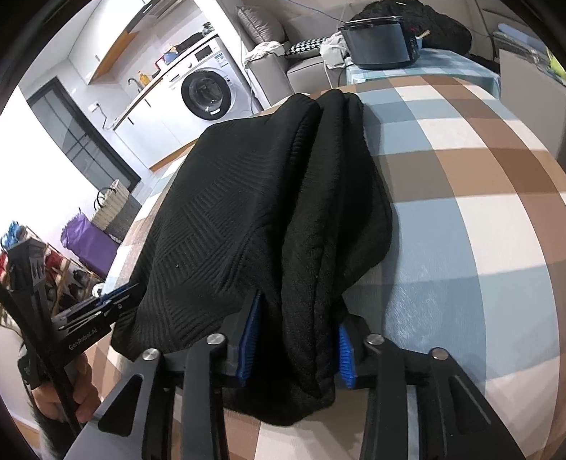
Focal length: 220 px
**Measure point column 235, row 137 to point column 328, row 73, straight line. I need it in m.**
1.384 m.

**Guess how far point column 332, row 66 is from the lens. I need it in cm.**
112.9 cm.

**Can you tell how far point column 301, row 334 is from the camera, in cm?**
9.2 cm.

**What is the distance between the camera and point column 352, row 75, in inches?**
27.0 in.

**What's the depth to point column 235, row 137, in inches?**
10.7 in.

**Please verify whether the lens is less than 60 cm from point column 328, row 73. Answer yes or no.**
No.

